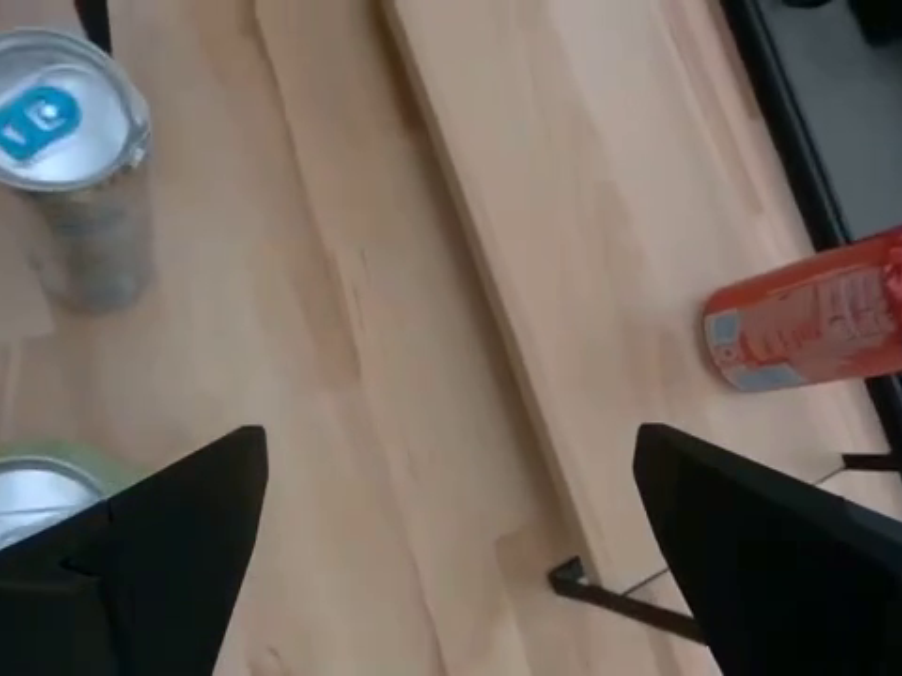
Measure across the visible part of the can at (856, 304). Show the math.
True span ≈ 6.1 cm
Edge pixels: (847, 247), (869, 376)
Span in the image = √((869 − 847)² + (376 − 247)²) = 131 px
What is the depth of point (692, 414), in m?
0.340
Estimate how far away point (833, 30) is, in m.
1.971
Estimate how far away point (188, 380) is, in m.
0.298
